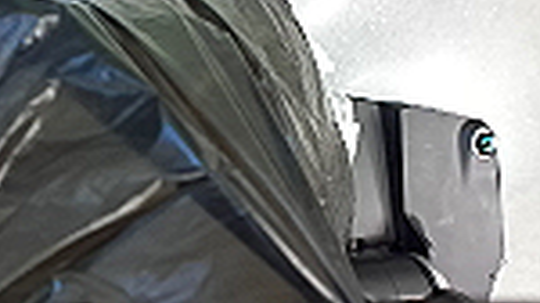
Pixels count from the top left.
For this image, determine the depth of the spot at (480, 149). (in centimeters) Roughly 58.1 cm.
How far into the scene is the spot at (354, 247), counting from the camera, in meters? Roughly 0.520 m.
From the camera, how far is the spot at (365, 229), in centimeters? Roughly 54.0 cm.
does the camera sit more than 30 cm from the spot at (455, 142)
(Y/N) Y.
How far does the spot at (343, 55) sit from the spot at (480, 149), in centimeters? Roughly 42.4 cm.
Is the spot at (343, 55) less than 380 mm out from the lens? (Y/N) N.
